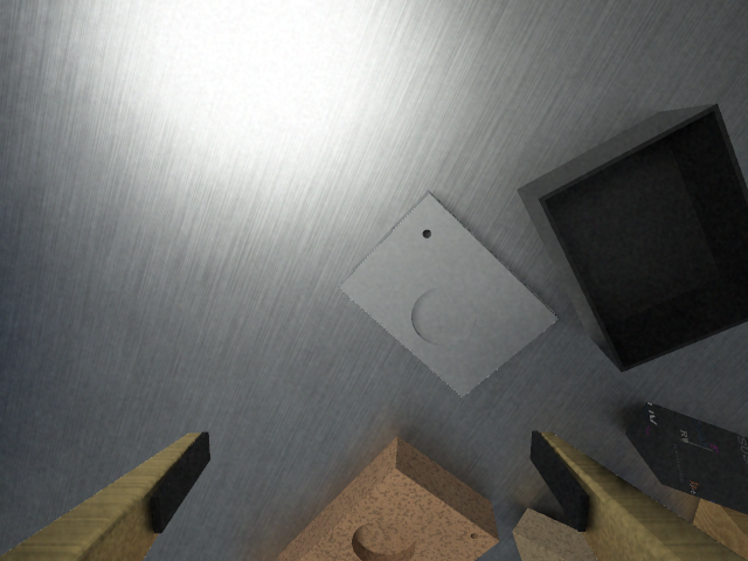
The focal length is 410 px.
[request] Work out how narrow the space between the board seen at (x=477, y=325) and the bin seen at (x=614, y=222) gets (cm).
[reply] 1.5
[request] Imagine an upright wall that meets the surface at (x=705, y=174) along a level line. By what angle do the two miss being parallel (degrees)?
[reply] 0
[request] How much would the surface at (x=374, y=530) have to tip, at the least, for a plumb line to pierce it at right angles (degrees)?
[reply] 0
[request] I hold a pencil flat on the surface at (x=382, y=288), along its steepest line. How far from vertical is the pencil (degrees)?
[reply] 90
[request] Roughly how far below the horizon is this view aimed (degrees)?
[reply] 71
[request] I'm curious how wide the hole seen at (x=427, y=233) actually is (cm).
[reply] 0.6
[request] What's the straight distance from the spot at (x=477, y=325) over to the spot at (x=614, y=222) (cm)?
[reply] 11.3
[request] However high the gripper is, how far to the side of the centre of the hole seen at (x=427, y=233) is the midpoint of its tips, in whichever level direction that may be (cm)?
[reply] 3.3
